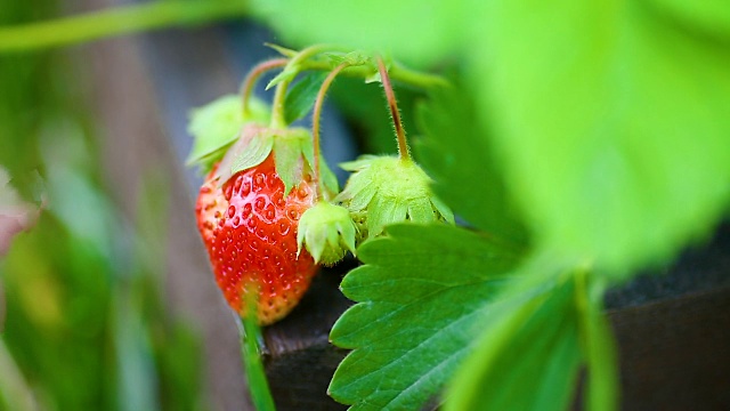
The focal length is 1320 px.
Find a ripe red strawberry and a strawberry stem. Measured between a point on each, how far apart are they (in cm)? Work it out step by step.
Ripe red strawberry: at (256, 238), depth ≈ 28.0 cm
Strawberry stem: at (317, 120), depth ≈ 26.8 cm
Gap in the image plane ≈ 2.8 cm
Depth gap = 28.0 − 26.8 = 1.2 cm
Total distance = √(gap in the image plane² + depth gap²) = √(2.8² + 1.2²) = 3.0 cm
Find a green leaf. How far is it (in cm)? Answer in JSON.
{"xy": [465, 163], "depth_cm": 28.2}
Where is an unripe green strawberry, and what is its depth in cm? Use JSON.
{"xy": [390, 193], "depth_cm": 26.7}
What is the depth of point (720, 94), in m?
0.17
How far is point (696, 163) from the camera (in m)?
0.16
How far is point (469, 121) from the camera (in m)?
0.29
